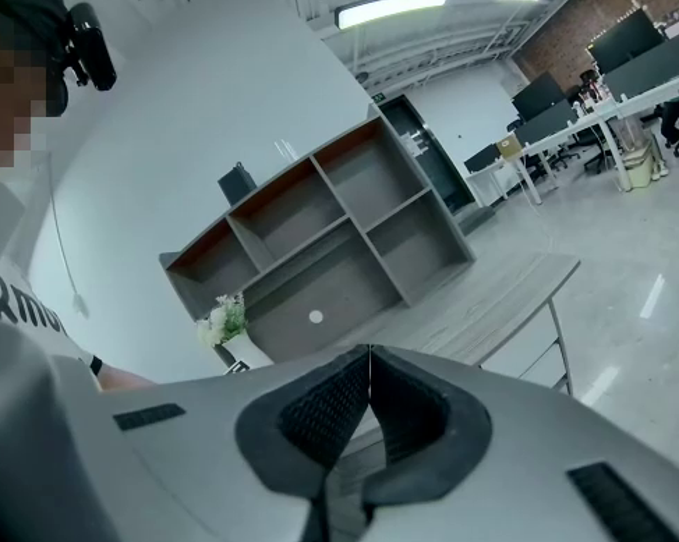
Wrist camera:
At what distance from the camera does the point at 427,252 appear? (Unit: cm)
69.9 centimetres, roughly.
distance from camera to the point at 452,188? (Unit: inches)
125.5 inches, roughly.
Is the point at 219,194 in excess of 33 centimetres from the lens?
Yes.
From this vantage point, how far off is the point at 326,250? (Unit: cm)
The point at 326,250 sits about 70.7 centimetres away.
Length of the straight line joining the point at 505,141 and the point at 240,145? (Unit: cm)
283.9 centimetres
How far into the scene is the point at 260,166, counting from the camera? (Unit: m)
About 0.694 metres.
